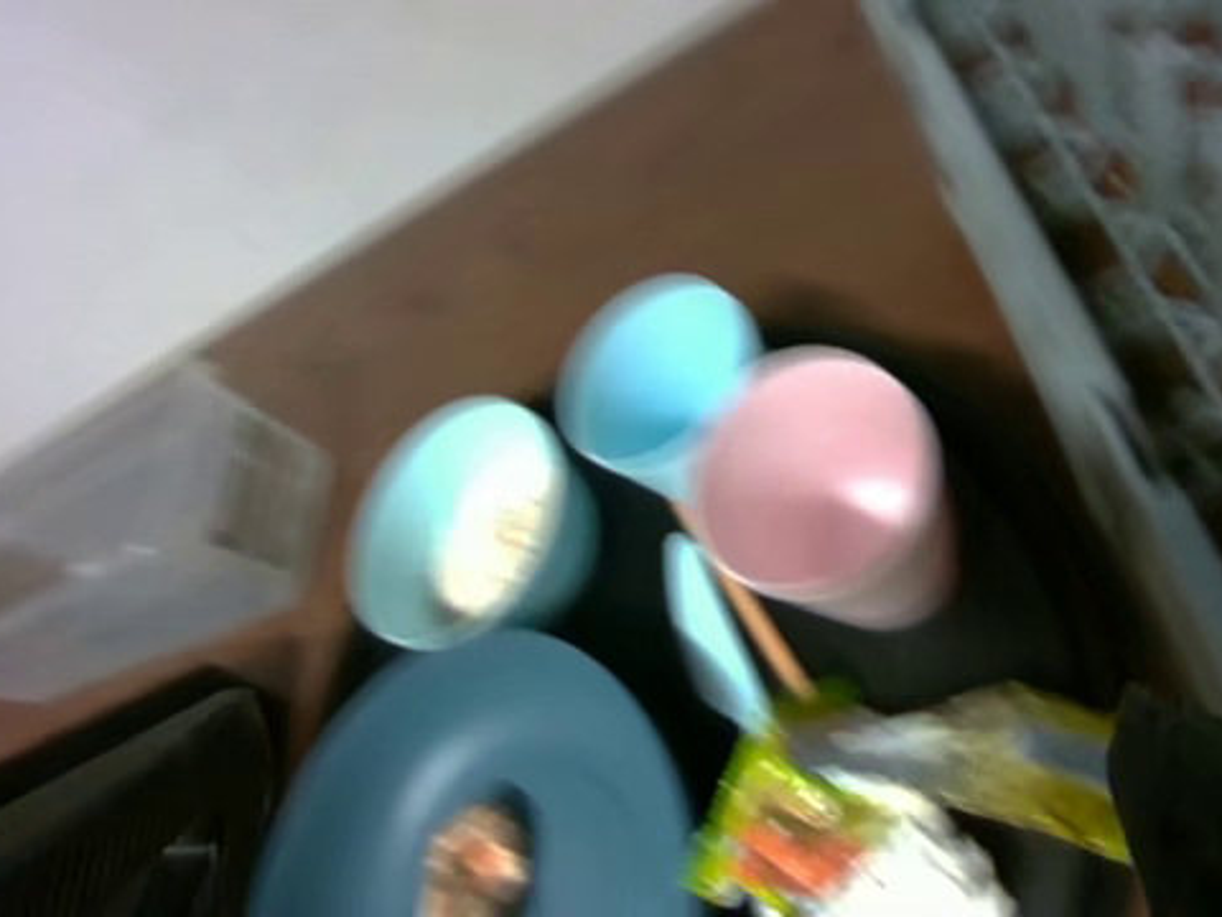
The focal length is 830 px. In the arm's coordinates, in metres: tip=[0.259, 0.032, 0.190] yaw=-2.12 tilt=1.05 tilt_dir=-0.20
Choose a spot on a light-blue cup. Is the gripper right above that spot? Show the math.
Light-blue cup: pixel (474, 429)
Spot straight below the gripper: (1029, 864)
Gap right in the image ≈ -0.216 m
Gap up in the image ≈ 0.194 m
Image right, in the arm's axes = (cos(yaw), sin(yaw)) = (cos(-2.12), sin(-2.12)) = (-0.522, -0.853)
Image up, in the arm's axes = (-sin(yaw), cos(yaw)) = (0.853, -0.522)
Move = gap right × image right + gap up × image up = -0.216 × (-0.522, -0.853) + 0.194 × (0.853, -0.522) = (0.278, 0.083) m
Goal = tip + move = (0.259, 0.032) + (0.278, 0.083) = (0.537, 0.115) m
Length of the move = √(0.278² + 0.083²) = 0.290 m
Lined up (within 0.02 m)? 0.290 ≥ 0.02, so no
